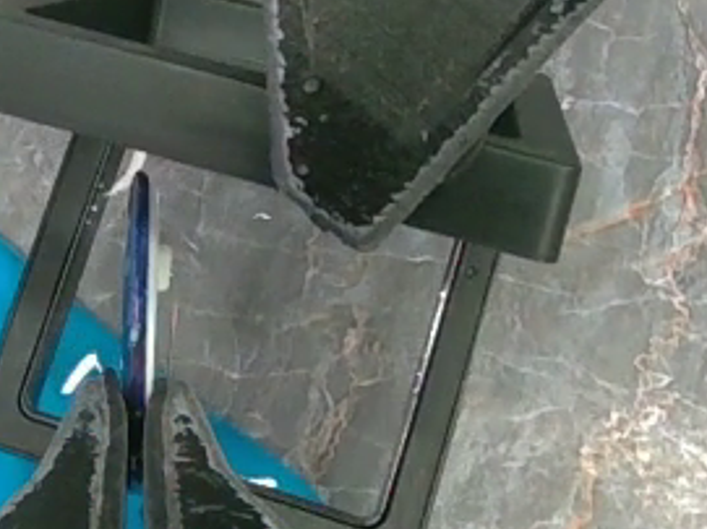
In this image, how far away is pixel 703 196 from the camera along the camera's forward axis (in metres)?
0.223

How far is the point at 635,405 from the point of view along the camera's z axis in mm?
212

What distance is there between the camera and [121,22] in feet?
0.515

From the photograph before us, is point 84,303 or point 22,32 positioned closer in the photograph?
point 22,32

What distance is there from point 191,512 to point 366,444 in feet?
0.383

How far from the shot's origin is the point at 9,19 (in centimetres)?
11.4

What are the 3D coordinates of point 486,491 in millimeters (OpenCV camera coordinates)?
(23, 41, 208)

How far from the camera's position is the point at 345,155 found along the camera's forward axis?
0.108 meters

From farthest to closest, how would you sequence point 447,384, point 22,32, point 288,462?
point 288,462 > point 447,384 > point 22,32

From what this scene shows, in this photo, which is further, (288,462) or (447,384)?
(288,462)

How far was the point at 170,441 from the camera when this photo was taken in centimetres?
11.7

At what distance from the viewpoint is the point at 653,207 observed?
223 millimetres

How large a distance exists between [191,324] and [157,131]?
11.0 centimetres

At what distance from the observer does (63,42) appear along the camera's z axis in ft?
0.374

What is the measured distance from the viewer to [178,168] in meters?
0.233

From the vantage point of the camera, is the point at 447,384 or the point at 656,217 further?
the point at 656,217

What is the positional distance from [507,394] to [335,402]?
3.1 cm

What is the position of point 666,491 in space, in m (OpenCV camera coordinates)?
(0.053, 0.039, 0.206)

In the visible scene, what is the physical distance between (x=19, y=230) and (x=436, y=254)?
8.6 cm

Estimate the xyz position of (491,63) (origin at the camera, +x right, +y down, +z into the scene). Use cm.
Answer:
(1.2, -1.8, 10.4)

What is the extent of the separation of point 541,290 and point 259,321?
0.175ft

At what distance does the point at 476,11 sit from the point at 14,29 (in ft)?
0.155

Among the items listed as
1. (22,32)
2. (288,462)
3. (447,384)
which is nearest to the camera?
(22,32)
